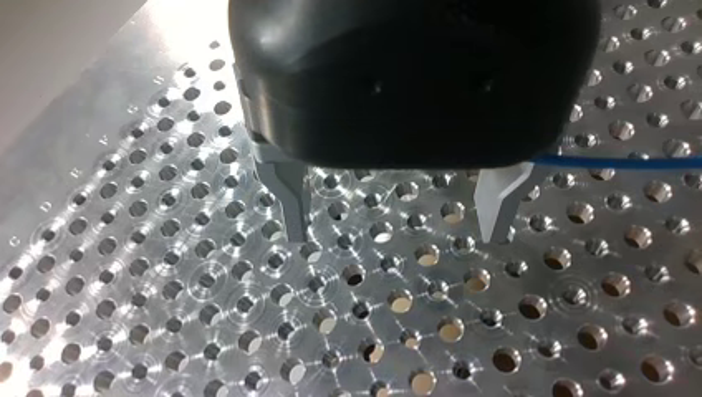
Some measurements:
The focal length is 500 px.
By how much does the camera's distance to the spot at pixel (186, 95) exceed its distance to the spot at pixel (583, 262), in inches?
2.8

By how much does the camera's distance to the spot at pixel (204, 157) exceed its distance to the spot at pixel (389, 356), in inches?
2.1

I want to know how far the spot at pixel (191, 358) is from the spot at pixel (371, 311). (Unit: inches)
2.7

